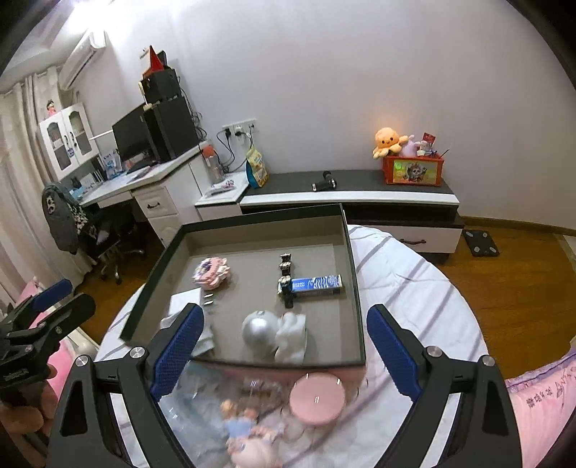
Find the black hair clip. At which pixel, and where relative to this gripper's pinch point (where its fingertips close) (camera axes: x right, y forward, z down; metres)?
(286,277), offset (0.003, 0.132, 0.000)

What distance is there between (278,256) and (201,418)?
0.249 m

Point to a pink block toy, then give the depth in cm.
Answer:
(212,274), 29.8 cm

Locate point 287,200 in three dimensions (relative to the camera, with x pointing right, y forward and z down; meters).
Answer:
(0.021, 1.094, -0.233)

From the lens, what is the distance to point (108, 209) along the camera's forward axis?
4.714 ft

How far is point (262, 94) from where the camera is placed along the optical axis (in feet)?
3.498

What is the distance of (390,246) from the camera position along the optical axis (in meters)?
0.306

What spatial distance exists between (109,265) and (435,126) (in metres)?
2.908

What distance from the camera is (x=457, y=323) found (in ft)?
0.618

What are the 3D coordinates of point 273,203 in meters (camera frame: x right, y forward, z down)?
(-0.052, 1.125, -0.222)

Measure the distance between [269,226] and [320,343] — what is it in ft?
0.657

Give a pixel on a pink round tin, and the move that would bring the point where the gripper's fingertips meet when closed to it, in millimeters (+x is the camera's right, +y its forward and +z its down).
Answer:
(317, 398), offset (25, 12, 80)

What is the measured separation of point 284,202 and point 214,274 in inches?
33.66

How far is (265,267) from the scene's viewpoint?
326 mm

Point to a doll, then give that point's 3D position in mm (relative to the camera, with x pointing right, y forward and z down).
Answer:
[248, 432], at (-32, 150, 171)

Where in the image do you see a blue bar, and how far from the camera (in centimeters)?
(317,284), 26.3 centimeters

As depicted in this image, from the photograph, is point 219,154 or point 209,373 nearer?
point 209,373

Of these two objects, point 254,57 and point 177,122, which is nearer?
point 254,57

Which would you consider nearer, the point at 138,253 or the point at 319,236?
the point at 319,236

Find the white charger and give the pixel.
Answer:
[185, 302]

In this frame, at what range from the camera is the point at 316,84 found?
96.7 centimetres

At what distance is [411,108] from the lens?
90.2cm

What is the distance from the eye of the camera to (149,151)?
1.355 meters
